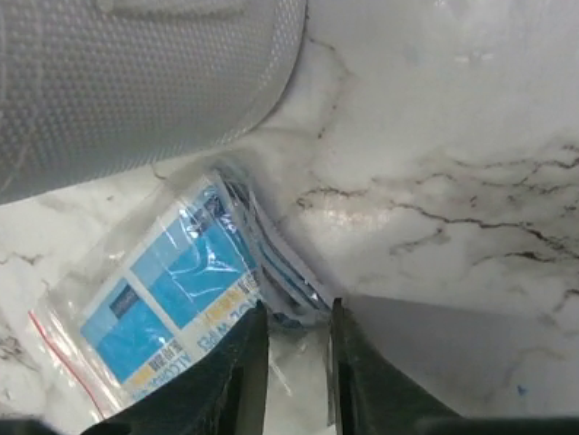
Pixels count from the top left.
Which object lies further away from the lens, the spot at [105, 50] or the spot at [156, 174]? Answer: spot at [156, 174]
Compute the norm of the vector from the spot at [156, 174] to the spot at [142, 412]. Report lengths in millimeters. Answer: 100
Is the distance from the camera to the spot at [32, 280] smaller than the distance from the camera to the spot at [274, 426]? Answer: No.
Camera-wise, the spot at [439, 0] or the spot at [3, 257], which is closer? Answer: spot at [439, 0]
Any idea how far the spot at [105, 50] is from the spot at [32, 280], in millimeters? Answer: 160
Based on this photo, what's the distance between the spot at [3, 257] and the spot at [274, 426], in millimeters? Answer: 129
